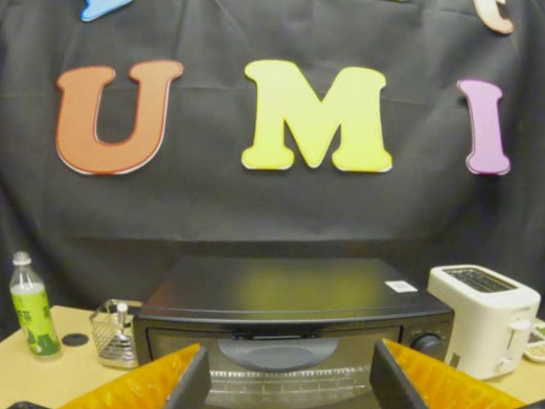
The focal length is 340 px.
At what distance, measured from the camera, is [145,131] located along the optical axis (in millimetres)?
701

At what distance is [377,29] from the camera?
31.05 inches

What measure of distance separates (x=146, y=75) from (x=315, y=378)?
760 mm

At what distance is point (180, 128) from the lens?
0.710 metres

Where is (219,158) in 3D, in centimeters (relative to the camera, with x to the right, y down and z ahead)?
(-11.3, -11.2, 71.5)

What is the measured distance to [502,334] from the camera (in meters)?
0.363

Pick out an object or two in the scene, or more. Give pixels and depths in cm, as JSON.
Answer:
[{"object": "black toaster oven", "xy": [293, 339], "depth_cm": 28.8}]

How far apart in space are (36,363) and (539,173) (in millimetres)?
1305

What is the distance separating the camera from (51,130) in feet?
2.210

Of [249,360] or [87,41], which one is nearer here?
[249,360]

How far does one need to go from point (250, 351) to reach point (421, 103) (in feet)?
2.528

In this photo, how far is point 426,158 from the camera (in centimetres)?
74.4

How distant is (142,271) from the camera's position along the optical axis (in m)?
0.687

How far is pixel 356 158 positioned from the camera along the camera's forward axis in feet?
2.421

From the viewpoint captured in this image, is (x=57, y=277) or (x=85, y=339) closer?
(x=85, y=339)

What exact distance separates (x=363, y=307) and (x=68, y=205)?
2.172 feet

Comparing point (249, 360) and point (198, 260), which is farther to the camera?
point (198, 260)

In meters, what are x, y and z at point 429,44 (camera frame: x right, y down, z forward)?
(0.431, -0.528, 0.794)
